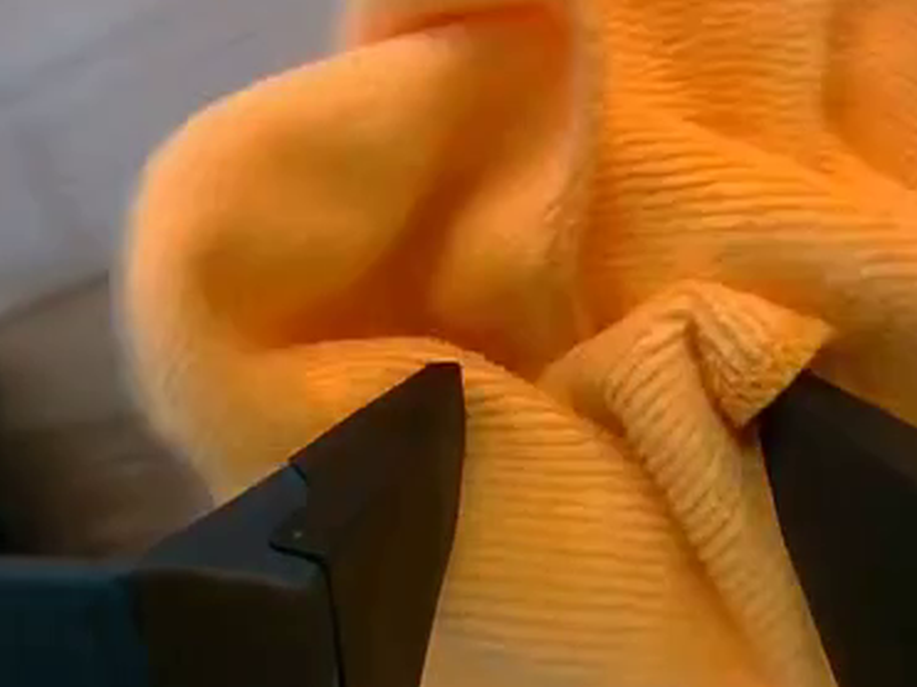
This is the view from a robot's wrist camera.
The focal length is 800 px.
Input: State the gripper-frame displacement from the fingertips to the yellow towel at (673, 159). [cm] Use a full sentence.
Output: Your fingertips get to the yellow towel if you move the hand 1 cm to the right, 3 cm up and 1 cm forward.
